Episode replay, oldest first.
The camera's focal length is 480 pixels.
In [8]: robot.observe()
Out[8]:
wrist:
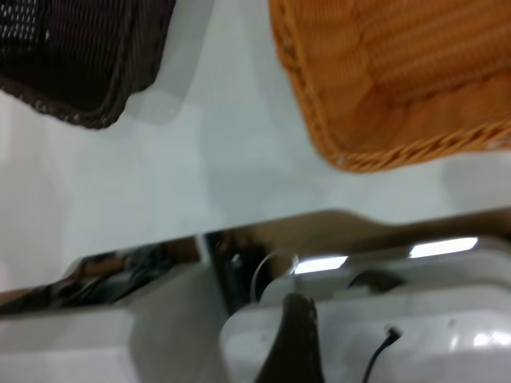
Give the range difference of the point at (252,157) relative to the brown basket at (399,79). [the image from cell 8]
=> The depth of the point at (252,157) exceeds that of the brown basket at (399,79) by 6.6 cm.
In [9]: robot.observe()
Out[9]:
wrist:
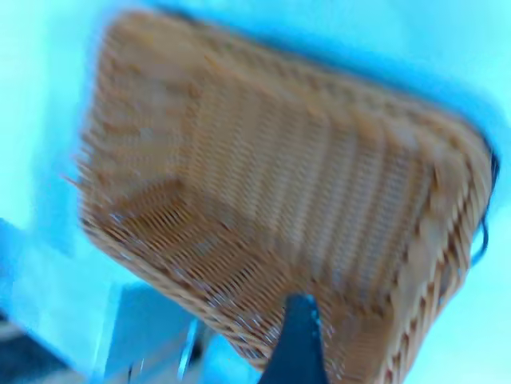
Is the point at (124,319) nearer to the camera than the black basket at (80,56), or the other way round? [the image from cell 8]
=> Between the black basket at (80,56) and the point at (124,319), the one closer to the camera is the black basket at (80,56).
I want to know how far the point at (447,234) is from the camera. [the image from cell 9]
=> The distance from the camera to the point at (447,234) is 32.5 cm.
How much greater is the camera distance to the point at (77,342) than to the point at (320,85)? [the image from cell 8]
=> Compared with the point at (320,85), the point at (77,342) is farther from the lens by 71.0 cm.
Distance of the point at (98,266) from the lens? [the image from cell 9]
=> The depth of the point at (98,266) is 65.9 cm.
